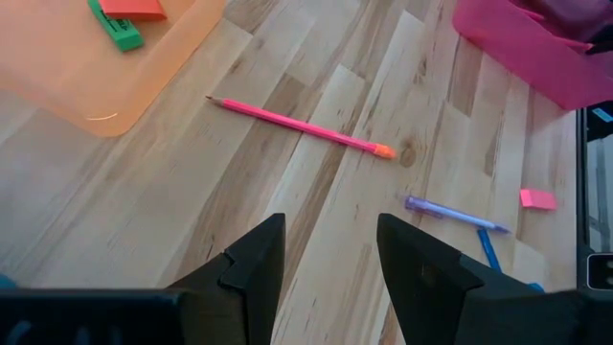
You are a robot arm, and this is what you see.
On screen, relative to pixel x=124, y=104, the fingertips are lower.
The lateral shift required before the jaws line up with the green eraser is 16.3 cm left.
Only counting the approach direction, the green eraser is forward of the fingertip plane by 17.9 cm.
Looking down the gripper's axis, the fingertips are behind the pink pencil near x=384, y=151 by 20.0 cm.
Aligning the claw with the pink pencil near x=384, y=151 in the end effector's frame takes 6.4 cm right and 2.7 cm down.
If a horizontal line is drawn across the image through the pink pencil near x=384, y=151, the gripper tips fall below it.
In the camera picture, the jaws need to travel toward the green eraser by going up.
